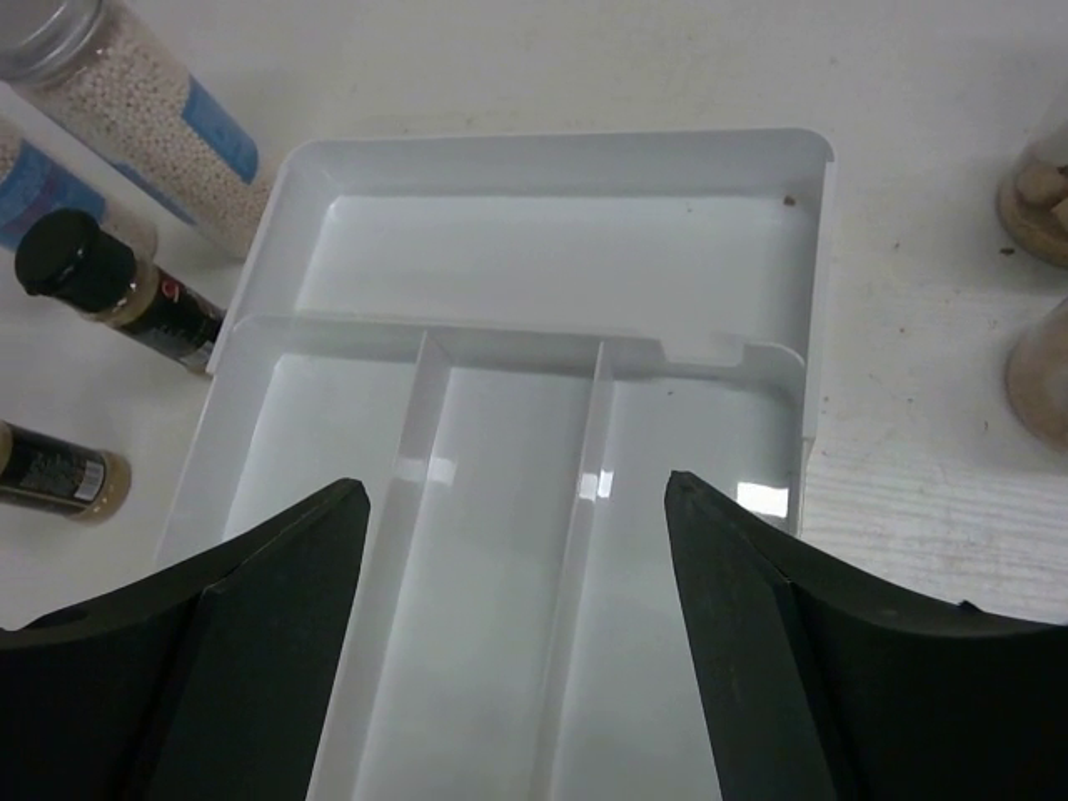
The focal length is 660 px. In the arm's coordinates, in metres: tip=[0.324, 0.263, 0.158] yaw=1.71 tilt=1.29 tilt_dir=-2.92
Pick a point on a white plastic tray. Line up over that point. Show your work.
White plastic tray: at (509, 329)
Spot straight below the gripper: (615, 578)
Error right in the picture ≈ -0.033 m
Error up in the picture ≈ 0.098 m
Picture right, in the arm's axes = (cos(yaw), sin(yaw)) = (cos(1.71), sin(1.71)) = (-0.139, 0.990)
Picture up, in the arm's axes = (-sin(yaw), cos(yaw)) = (-0.990, -0.139)
Move = error right × picture right + error up × picture up = -0.033 × (-0.139, 0.990) + 0.098 × (-0.990, -0.139) = (-0.092, -0.046) m
Goal = tip + move = (0.324, 0.263) + (-0.092, -0.046) = (0.232, 0.217) m
Distance to move = √((-0.092)² + (-0.046)²) = 0.103 m
Lined up to begin with (within 0.02 m)? 0.103 ≥ 0.02, so no
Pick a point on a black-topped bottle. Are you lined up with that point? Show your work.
Black-topped bottle: at (72, 262)
Spot straight below the gripper: (615, 578)
Error right in the picture ≈ -0.199 m
Error up in the picture ≈ 0.121 m
Picture right, in the arm's axes = (cos(yaw), sin(yaw)) = (cos(1.71), sin(1.71)) = (-0.139, 0.990)
Picture up, in the arm's axes = (-sin(yaw), cos(yaw)) = (-0.990, -0.139)
Move = error right × picture right + error up × picture up = -0.199 × (-0.139, 0.990) + 0.121 × (-0.990, -0.139) = (-0.092, -0.214) m
Goal = tip + move = (0.324, 0.263) + (-0.092, -0.214) = (0.232, 0.049) m
Distance to move = √((-0.092)² + (-0.214)²) = 0.233 m
Lined up (within 0.02 m)? 0.233 ≥ 0.02, so no
